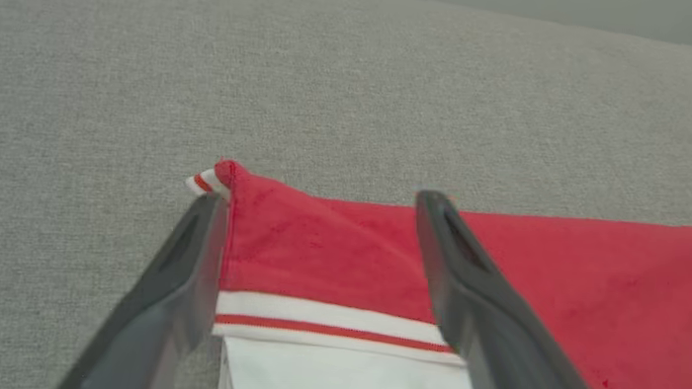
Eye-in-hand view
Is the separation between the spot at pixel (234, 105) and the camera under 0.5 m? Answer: yes
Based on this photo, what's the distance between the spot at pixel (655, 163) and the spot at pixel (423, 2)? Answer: 0.233 m
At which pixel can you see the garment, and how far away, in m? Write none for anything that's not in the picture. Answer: (607, 279), 0.271 m
